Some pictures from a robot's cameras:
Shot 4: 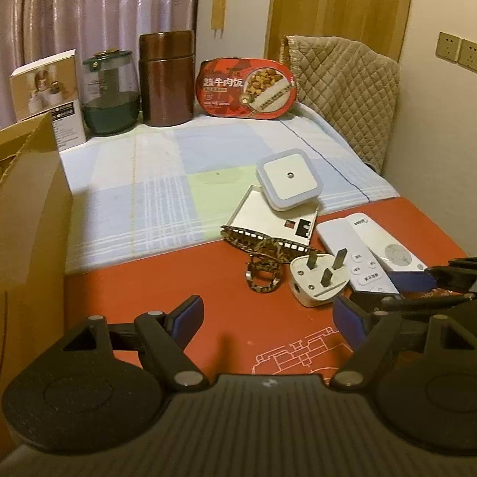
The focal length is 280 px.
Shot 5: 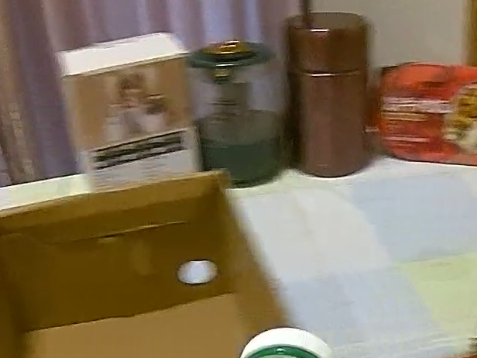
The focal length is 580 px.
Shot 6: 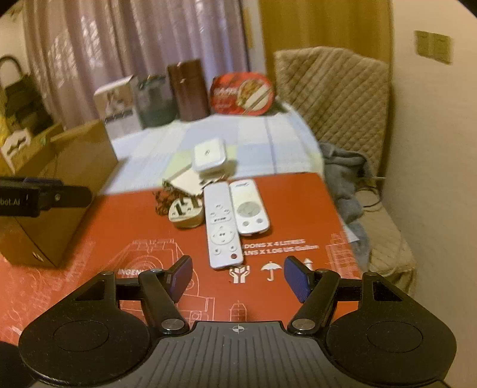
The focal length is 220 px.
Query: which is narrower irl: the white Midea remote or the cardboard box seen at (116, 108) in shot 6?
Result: the white Midea remote
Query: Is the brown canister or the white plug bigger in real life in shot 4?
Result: the brown canister
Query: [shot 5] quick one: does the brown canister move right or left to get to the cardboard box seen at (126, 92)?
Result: left
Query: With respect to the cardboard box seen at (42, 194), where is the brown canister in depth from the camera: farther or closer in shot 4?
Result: farther
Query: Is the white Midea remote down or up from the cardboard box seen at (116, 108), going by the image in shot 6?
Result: down
